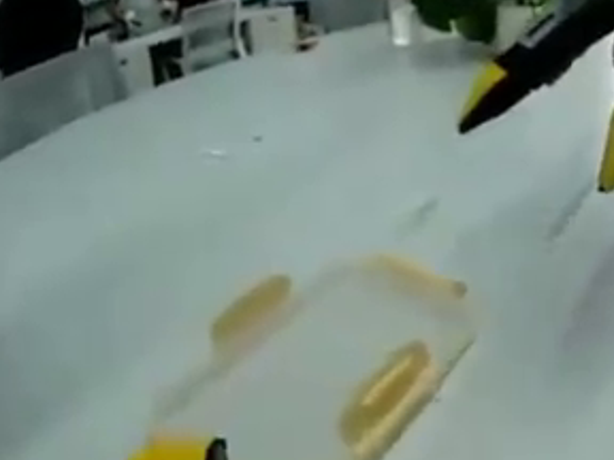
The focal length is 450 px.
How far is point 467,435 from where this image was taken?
185mm

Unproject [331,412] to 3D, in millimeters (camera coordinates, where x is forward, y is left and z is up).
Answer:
(215, -8, -91)

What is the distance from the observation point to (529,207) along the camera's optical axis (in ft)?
1.095

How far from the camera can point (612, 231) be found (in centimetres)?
28.7

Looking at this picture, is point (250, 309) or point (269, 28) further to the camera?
point (269, 28)

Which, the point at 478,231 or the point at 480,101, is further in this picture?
the point at 478,231

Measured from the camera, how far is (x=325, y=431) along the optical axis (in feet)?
0.676

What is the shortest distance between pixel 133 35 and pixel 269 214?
390.6 centimetres

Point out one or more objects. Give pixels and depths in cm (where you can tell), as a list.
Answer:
- white table (606, 358): 19.7 cm
- clear plastic food container (310, 392)

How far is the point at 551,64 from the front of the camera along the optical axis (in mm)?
244

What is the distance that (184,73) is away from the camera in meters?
2.853

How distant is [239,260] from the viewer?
1.123ft

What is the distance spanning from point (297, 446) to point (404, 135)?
15.04 inches

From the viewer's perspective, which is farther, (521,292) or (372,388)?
(521,292)

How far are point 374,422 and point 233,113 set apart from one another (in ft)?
1.895

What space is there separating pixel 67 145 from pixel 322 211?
610mm

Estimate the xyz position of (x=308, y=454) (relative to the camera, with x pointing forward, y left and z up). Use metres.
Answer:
(0.197, 0.005, -0.105)

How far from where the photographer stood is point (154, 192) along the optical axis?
480 millimetres
